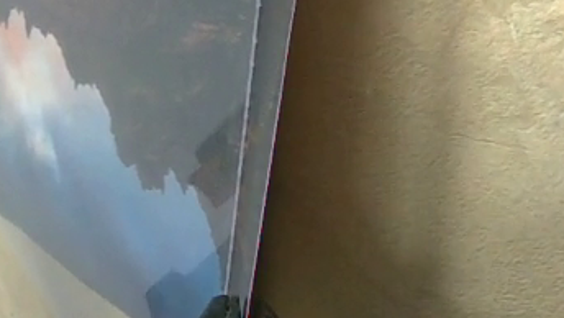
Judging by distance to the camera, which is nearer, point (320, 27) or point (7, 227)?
point (320, 27)

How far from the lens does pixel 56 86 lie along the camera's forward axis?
0.271 metres

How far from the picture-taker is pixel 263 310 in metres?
0.129

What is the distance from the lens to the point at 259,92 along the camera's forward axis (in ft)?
0.510

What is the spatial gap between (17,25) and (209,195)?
16.8 centimetres

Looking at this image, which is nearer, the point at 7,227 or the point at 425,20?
the point at 425,20

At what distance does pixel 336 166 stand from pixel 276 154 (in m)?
0.022

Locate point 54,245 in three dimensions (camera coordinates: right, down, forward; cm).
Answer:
(-9.9, 3.8, 30.5)

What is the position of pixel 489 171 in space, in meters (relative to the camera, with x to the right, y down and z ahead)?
(0.033, 0.002, 0.117)

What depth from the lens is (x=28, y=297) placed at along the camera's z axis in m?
0.359

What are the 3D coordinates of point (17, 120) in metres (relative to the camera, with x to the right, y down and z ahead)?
(-0.123, -0.018, 0.325)

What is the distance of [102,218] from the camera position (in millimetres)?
251

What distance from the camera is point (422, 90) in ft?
0.415

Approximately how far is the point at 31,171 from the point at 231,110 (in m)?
0.182

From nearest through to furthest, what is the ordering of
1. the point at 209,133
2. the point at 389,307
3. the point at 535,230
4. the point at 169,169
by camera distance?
1. the point at 535,230
2. the point at 389,307
3. the point at 209,133
4. the point at 169,169

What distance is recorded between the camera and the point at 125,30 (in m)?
0.211

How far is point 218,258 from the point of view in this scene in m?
0.180

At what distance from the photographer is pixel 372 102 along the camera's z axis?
5.38 inches

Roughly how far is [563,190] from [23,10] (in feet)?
0.813

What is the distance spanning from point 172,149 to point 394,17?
0.085 metres

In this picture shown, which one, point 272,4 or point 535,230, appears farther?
point 272,4

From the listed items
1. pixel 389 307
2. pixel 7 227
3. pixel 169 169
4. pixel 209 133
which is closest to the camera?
pixel 389 307
